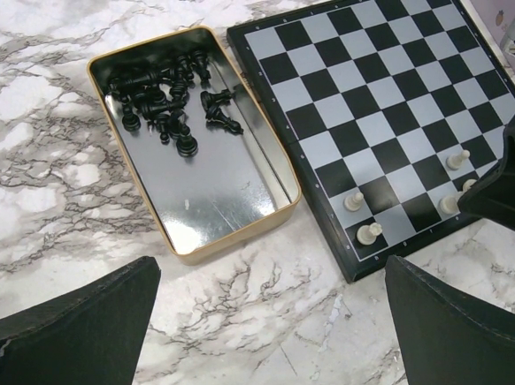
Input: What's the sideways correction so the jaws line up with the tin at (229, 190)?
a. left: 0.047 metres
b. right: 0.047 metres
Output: a
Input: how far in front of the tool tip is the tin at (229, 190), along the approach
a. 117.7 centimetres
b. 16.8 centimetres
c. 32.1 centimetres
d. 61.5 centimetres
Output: b
